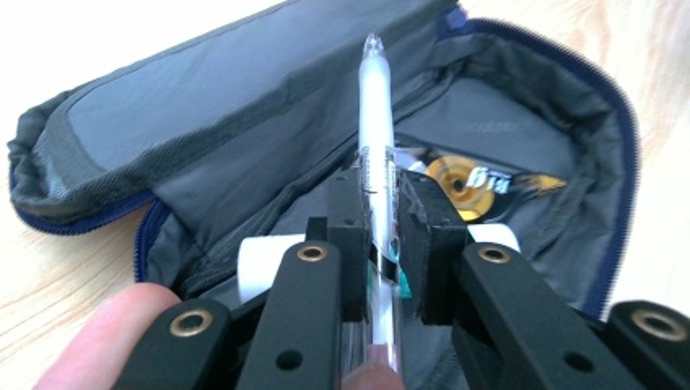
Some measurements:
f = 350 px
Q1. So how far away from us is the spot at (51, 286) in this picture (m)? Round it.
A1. 0.14 metres

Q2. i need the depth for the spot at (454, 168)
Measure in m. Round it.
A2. 0.15 metres

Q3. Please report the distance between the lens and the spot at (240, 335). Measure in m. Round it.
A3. 0.06 metres

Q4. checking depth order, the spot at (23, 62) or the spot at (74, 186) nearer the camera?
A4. The spot at (74, 186)

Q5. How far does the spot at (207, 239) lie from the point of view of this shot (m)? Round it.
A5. 0.14 metres

